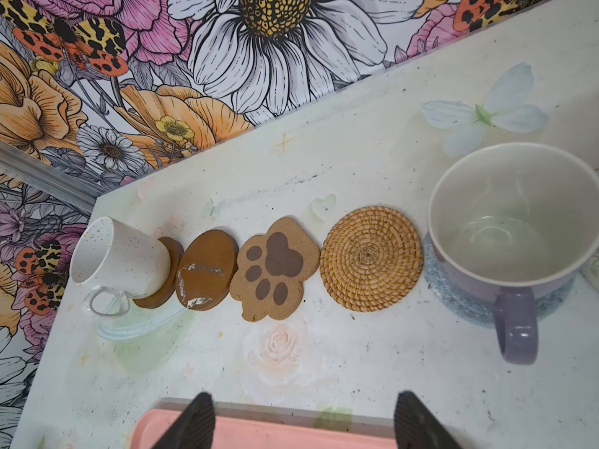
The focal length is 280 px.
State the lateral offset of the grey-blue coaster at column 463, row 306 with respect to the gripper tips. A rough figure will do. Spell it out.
Right five inches
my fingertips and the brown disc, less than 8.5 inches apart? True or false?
False
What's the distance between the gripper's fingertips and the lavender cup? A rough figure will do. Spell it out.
Nine inches
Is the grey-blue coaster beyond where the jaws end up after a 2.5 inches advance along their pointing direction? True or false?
True
